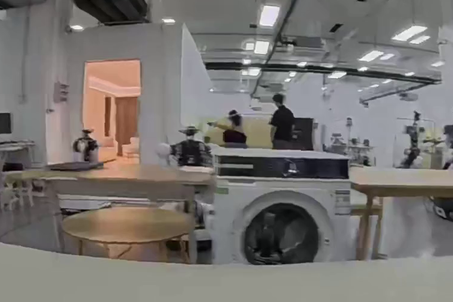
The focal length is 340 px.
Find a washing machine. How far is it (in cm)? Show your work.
Pixel: (278, 204)
Edges: (212, 205), (350, 209)
Size in pixels = √((350 - 212)² + (209 - 205)²) = 138 px
Real size ≈ 59.7 cm
Distance from the camera = focal length × real size / size in pixels = 340 × 59.7 / 138 = 147.1 cm
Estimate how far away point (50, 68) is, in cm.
570.0
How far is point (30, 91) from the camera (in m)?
5.65
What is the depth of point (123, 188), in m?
1.55
